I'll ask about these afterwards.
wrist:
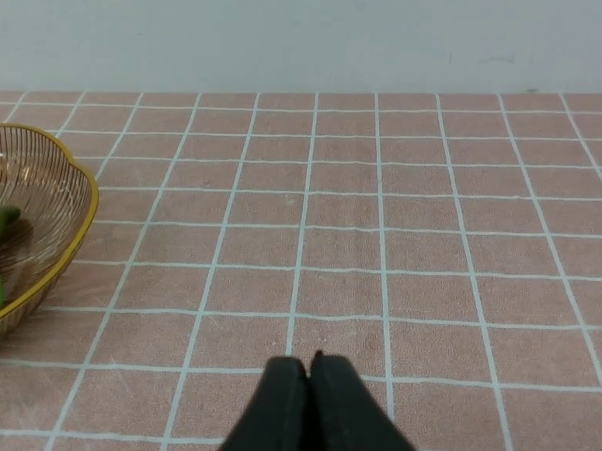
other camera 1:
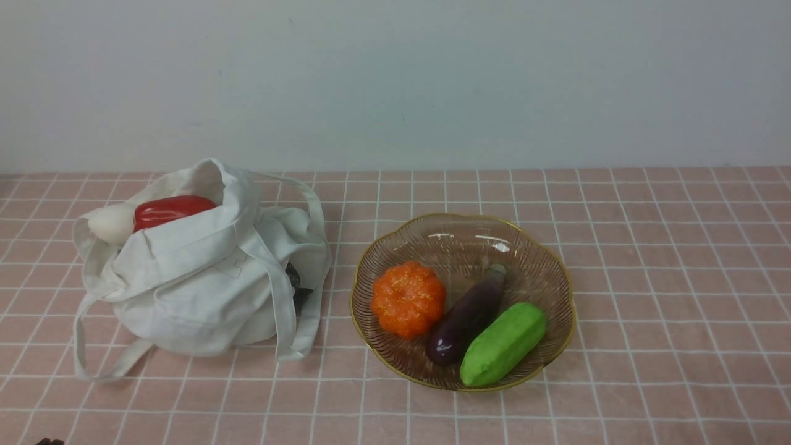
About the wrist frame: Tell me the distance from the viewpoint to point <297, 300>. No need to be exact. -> 382 millimetres
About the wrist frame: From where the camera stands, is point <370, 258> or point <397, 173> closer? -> point <370, 258>
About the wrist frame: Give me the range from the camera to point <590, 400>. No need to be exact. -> 329 millimetres
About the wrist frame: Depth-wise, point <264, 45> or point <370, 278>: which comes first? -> point <370, 278>
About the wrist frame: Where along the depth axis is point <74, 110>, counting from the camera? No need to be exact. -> 562 millimetres
